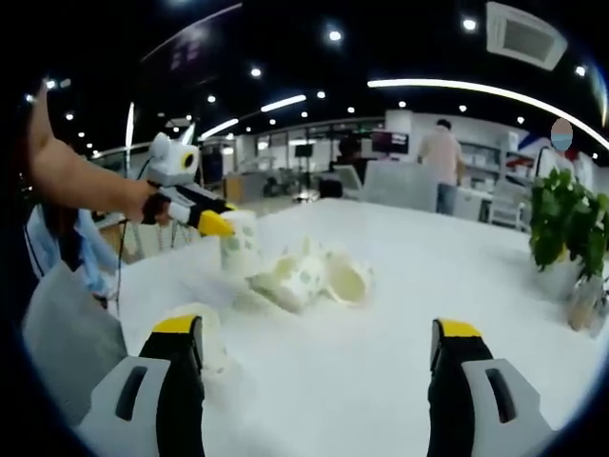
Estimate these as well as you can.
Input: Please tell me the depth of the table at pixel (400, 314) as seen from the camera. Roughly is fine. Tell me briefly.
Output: Estimated at 29 cm.
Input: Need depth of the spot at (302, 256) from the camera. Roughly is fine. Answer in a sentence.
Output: It's roughly 36 cm from the lens.
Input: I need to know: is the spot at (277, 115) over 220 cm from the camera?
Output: Yes
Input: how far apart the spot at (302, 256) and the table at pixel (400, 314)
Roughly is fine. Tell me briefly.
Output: Around 20 cm.
